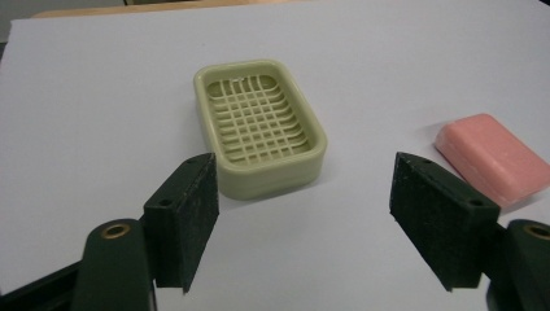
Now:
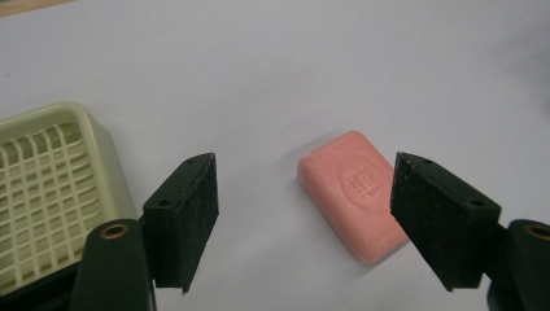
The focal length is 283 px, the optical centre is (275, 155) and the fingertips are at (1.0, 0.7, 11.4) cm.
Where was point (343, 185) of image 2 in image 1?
[484, 145]
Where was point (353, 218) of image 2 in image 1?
[495, 167]
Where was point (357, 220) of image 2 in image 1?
[499, 169]
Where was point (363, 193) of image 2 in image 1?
[501, 152]
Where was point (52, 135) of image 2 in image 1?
[252, 81]
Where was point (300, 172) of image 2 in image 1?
[442, 136]
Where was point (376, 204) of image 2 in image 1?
[513, 160]
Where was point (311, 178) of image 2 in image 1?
[456, 138]
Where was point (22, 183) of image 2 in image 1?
[239, 107]
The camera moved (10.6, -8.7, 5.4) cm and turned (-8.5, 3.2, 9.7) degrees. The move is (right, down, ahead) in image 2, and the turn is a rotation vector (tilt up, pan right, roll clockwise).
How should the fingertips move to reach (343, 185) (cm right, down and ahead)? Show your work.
In image 1: (484, 145)
Lens distortion: small
Without the rotation = (484, 145) rotated by (8.5, -3.2, -9.7) degrees = (457, 70)
Shift in y = 70 − 185 = -115 px
Pixels from centre = 70 − 155 = -85 px
Depth = (focal length × move down − pixels from centre × move ahead) / shift = (283 × (-8.7) − (-85) × 5.4) / (-115) = (-2462.1 − (-459)) / (-115) = -2003.1 / (-115) = 17.4 cm
Right of the camera = (x − centre x) × depth / focal length = (343 − 275) × 17.4 / 283 = 4.2 cm
Down from the camera = (y − centre y) × depth / focal length = (185 − 155) × 17.4 / 283 = 1.8 cm
From the fingertips = (right, down, depth) − fingertips = (4.2, 1.8, 17.4) − (1.0, 0.7, 11.4) = (3.2, 1.1, 6.0) cm
Between the fingers? no
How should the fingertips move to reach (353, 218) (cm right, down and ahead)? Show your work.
In image 1: (495, 167)
Lens distortion: small
Without the rotation = (495, 167) rotated by (8.5, -3.2, -9.7) degrees = (469, 90)
Shift in y = 90 − 218 = -128 px
Pixels from centre = 90 − 155 = -65 px
Depth = (focal length × move down − pixels from centre × move ahead) / shift = (283 × (-8.7) − (-65) × 5.4) / (-128) = (-2462.1 − (-351)) / (-128) = -2111.1 / (-128) = 16.5 cm
Right of the camera = (x − centre x) × depth / focal length = (353 − 275) × 16.5 / 283 = 4.5 cm
Down from the camera = (y − centre y) × depth / focal length = (218 − 155) × 16.5 / 283 = 3.7 cm
From the fingertips = (right, down, depth) − fingertips = (4.5, 3.7, 16.5) − (1.0, 0.7, 11.4) = (3.5, 3.0, 5.1) cm
Between the fingers? no
